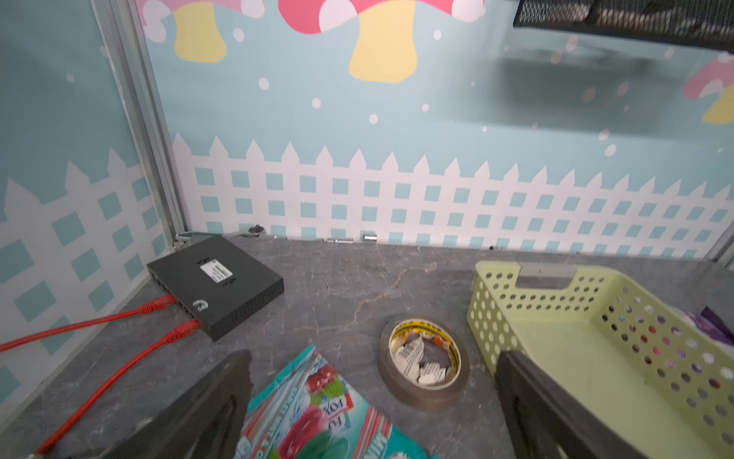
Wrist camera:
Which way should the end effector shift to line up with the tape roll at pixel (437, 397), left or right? Right.
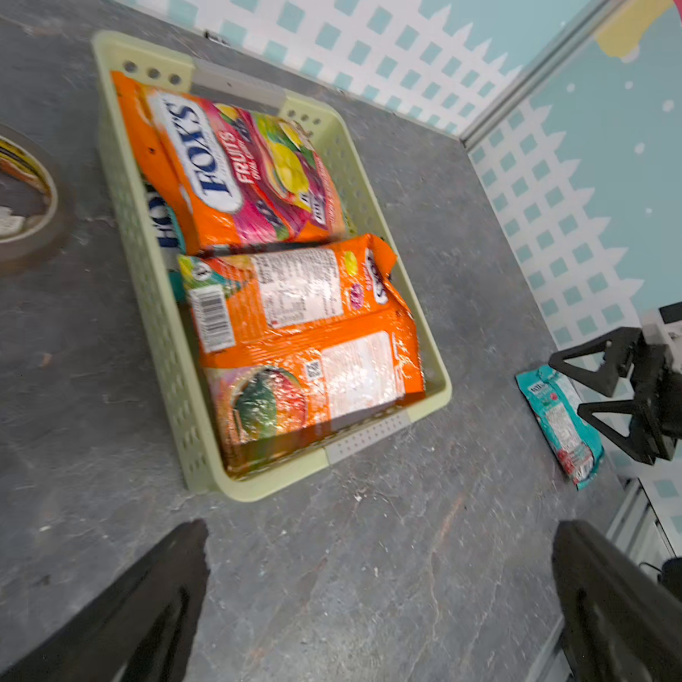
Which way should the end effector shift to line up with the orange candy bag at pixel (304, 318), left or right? Left.
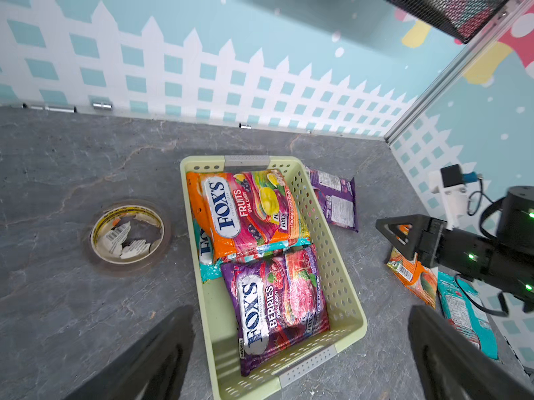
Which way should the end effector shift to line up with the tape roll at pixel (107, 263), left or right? Left.
